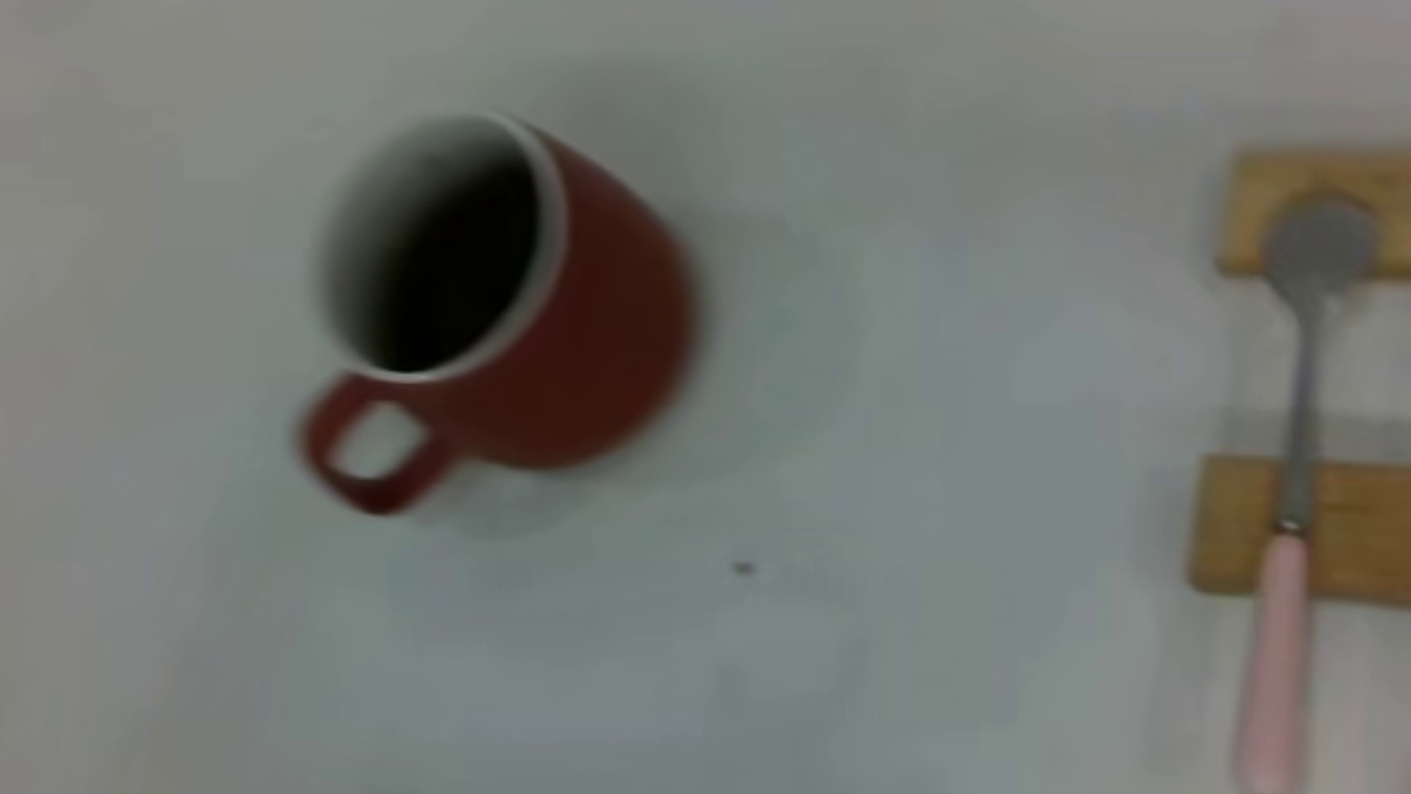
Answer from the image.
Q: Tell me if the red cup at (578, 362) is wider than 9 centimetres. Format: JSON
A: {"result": true}
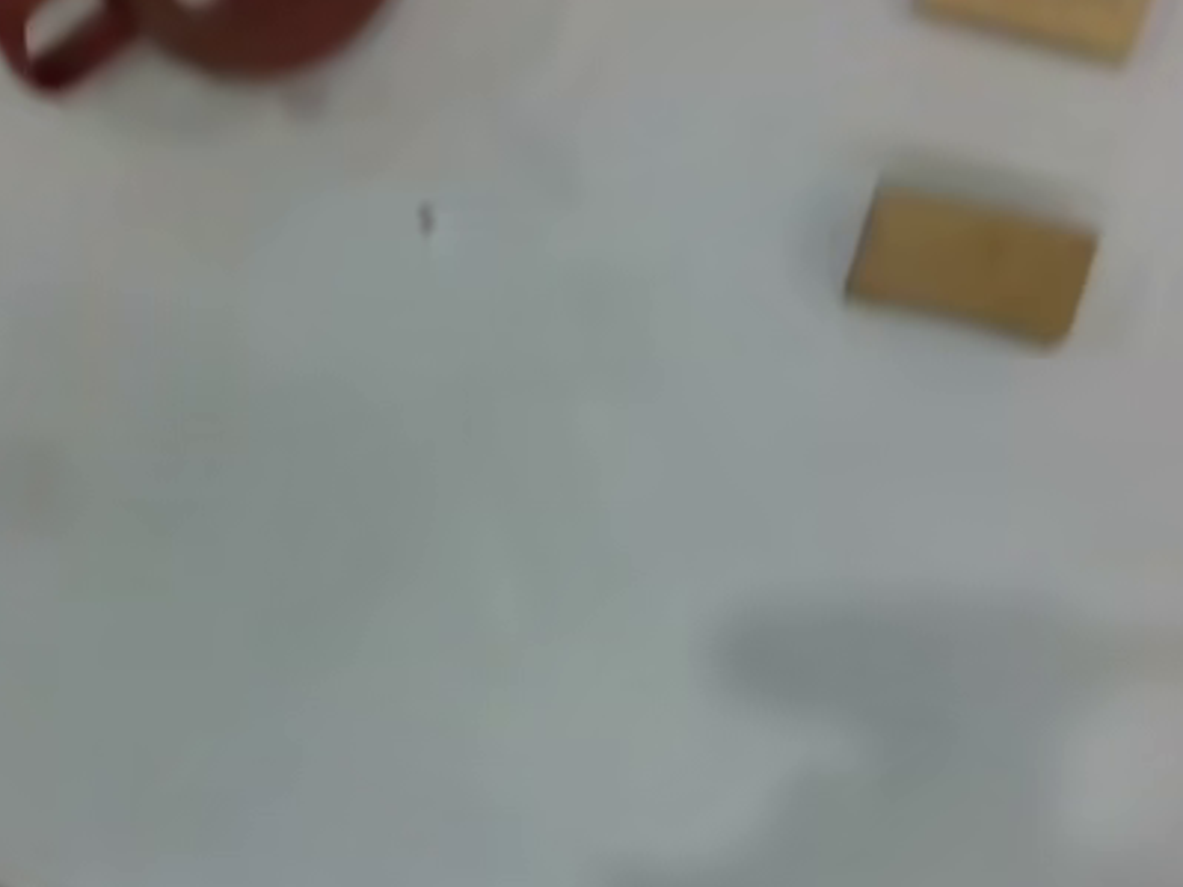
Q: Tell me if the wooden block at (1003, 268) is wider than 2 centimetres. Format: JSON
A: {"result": true}
